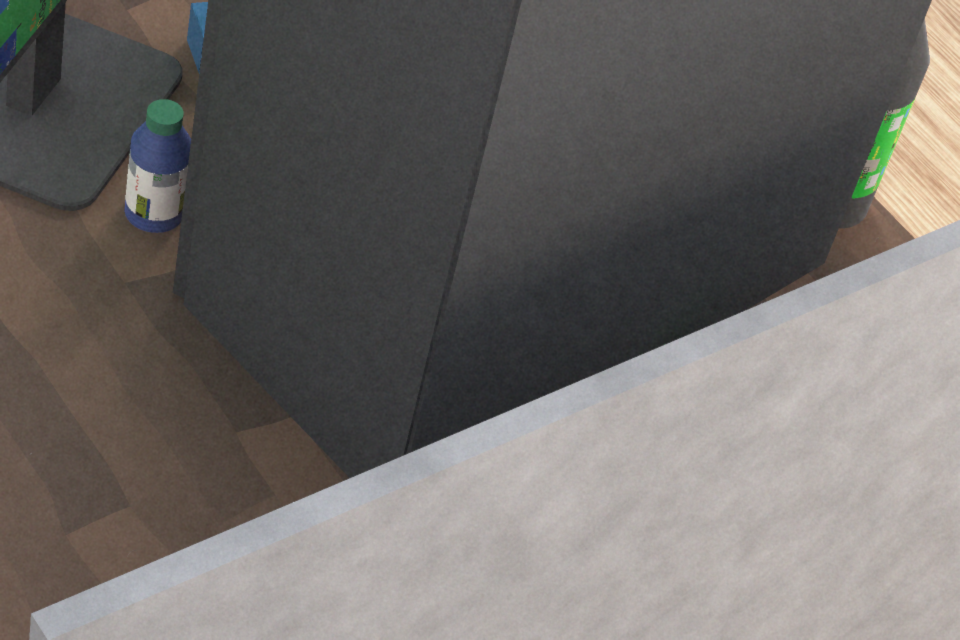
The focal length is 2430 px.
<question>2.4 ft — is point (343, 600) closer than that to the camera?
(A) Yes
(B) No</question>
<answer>B</answer>
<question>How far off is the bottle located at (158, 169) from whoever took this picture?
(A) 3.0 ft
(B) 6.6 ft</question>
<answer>B</answer>
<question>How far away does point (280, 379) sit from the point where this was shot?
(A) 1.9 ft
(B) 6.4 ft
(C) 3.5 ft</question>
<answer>B</answer>
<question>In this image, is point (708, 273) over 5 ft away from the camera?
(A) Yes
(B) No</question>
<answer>A</answer>
